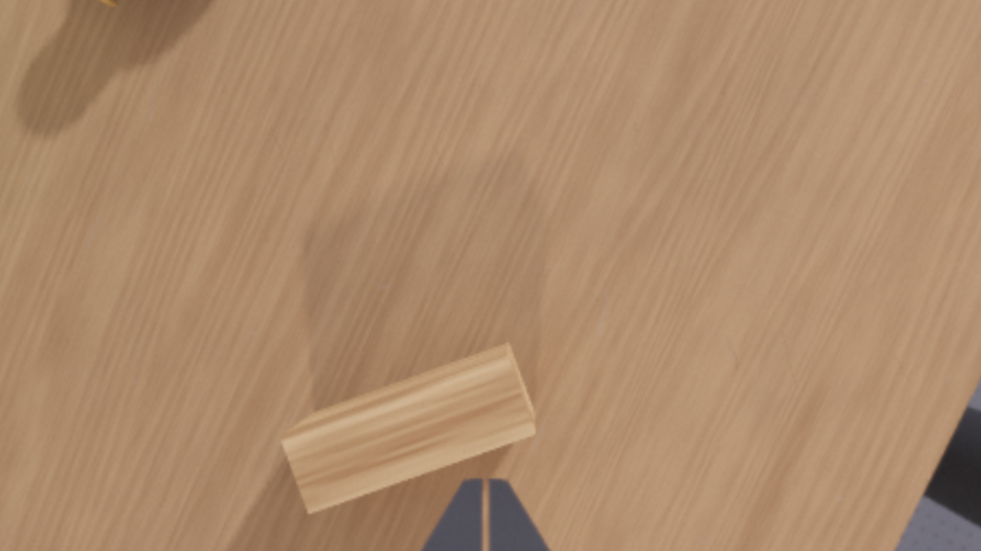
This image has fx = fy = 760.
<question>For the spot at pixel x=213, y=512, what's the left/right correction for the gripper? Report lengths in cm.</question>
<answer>Left 9.8 centimetres.</answer>
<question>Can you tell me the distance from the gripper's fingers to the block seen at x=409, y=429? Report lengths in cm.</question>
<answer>Roughly 12.2 centimetres.</answer>
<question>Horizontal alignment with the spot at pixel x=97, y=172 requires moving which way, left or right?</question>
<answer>Left.</answer>
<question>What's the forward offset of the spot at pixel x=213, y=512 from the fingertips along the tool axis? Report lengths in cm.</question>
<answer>Roughly 12.3 centimetres.</answer>
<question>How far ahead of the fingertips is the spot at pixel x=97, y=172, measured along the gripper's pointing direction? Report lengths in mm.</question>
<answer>Roughly 177 millimetres.</answer>
